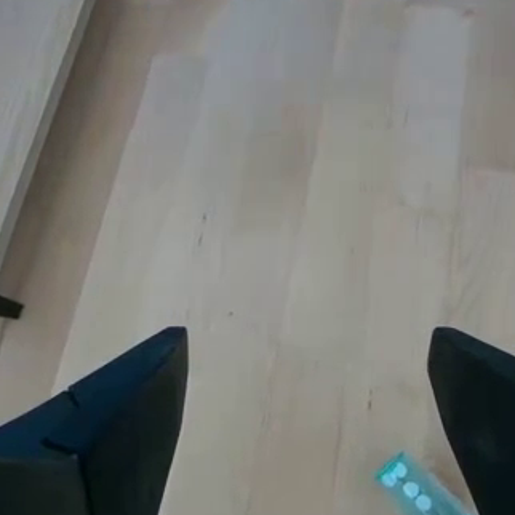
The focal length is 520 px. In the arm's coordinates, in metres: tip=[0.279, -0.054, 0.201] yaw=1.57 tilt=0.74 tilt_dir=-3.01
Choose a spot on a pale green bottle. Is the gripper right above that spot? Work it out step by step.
Pale green bottle: at (432, 504)
Where the gripper would land: (321, 434)
Gap right in the image ≈ 0.058 m
Gap up in the image ≈ -0.038 m
Image right, in the arm's axes = (cos(yaw), sin(yaw)) = (cos(1.57), sin(1.57)) = (0.001, 1.000)
Image up, in the arm's axes = (-sin(yaw), cos(yaw)) = (-1.000, 0.001)
Move = gap right * image right + gap up * image up = 0.058 * (0.001, 1.000) + (-0.038) * (-1.000, 0.001) = (0.038, 0.058) m
Target = tip + move = (0.279, -0.054) + (0.038, 0.058) = (0.317, 0.004) m
Distance to move = sqrt(0.038^2 + 0.058^2) = 0.069 m
Lined up (within 0.02 m)? 0.069 >= 0.02, so no
